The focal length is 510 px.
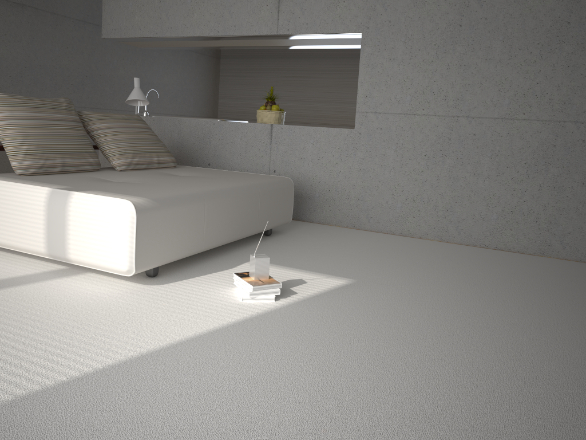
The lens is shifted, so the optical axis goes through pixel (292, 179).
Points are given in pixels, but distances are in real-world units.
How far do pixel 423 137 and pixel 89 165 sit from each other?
3005 mm

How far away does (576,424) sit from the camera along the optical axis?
1795mm

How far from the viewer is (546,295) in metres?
3.32

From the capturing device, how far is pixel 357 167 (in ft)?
16.8

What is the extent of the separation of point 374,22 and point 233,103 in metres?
5.82

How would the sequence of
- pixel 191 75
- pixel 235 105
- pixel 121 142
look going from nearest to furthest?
pixel 121 142 < pixel 191 75 < pixel 235 105

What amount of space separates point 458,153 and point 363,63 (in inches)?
50.4

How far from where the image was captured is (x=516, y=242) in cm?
455

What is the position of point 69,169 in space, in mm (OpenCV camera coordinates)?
(-1742, -75, 3944)

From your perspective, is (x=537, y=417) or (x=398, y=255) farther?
(x=398, y=255)

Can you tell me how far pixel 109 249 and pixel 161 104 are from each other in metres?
6.41

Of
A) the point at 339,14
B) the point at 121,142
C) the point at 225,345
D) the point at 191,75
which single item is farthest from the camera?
the point at 191,75

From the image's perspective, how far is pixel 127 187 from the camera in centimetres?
337

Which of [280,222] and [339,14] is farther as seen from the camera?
[339,14]

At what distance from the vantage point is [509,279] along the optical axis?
3630 millimetres

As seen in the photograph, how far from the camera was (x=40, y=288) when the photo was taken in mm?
2838

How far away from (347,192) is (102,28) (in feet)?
12.5

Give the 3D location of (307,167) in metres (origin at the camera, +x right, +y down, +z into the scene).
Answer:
(0.15, -0.13, 5.36)

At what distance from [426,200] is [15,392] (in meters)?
3.86

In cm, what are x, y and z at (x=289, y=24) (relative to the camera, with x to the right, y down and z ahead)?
(-4, -163, 534)

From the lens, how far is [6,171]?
6.40m

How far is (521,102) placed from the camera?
4459mm

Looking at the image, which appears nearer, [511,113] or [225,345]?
[225,345]
